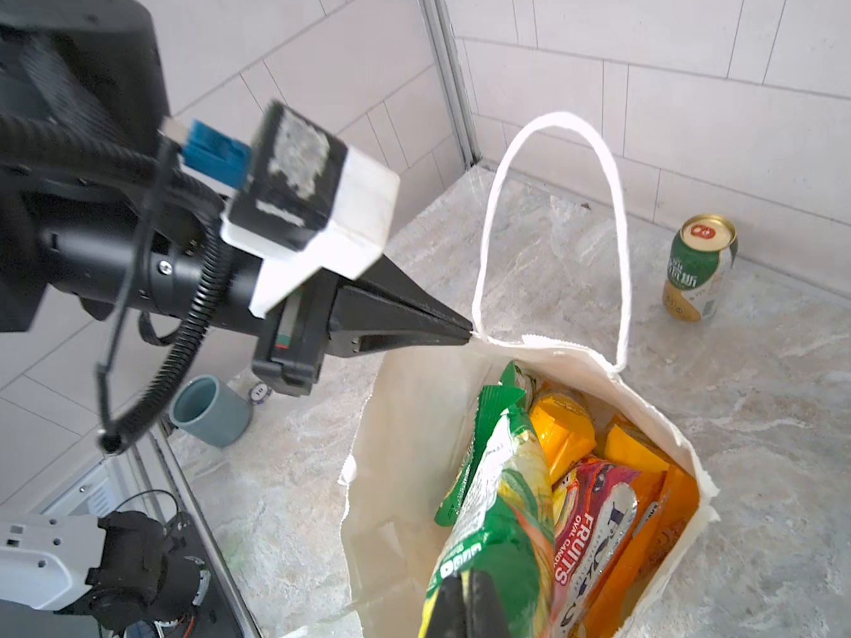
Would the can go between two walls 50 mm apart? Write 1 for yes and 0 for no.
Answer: 0
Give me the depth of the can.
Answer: 462 mm
